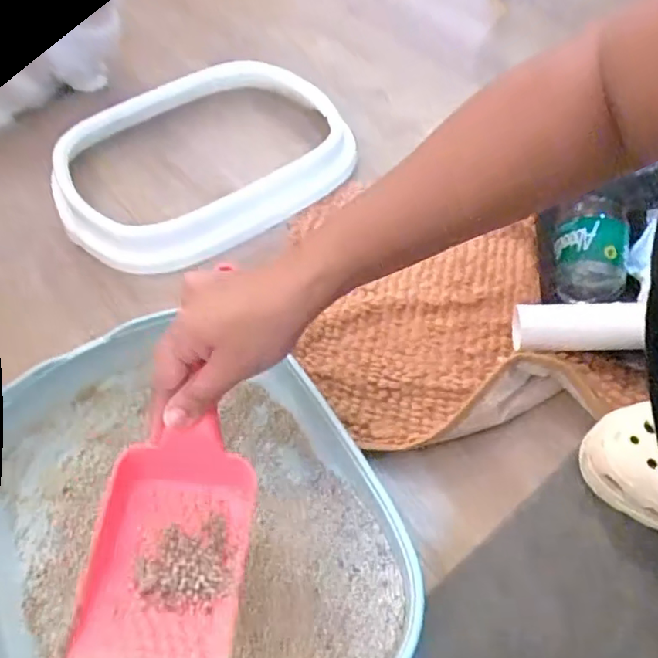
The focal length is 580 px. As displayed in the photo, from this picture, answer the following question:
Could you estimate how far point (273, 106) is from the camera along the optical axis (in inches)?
35.59

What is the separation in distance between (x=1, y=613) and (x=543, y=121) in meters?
0.534

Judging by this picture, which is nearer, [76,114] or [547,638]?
[547,638]

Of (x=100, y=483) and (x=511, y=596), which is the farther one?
(x=100, y=483)

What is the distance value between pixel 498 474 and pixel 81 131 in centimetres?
71.4

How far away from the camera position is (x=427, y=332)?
61.7 centimetres

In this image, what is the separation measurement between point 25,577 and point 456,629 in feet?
1.173

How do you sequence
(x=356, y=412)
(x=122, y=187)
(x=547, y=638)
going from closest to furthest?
(x=547, y=638), (x=356, y=412), (x=122, y=187)

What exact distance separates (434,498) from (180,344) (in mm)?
298

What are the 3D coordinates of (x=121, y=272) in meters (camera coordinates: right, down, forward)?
(-0.246, -0.067, 0.682)

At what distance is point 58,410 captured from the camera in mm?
550

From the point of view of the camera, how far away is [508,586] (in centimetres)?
45.4

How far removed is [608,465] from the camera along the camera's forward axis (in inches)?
18.56

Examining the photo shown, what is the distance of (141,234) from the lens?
0.670 meters

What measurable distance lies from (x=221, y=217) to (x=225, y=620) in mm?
468

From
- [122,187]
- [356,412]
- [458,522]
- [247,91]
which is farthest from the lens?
[247,91]

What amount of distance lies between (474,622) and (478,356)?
9.84 inches

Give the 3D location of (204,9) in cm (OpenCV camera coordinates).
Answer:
(-22.0, -56.3, 101.5)

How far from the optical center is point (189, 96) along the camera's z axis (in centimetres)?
89.7

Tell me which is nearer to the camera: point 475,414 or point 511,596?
point 511,596

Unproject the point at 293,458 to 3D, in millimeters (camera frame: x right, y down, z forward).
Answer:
(-33, 120, 533)

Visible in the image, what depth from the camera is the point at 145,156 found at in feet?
2.628

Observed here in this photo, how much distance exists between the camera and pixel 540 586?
1.495 ft
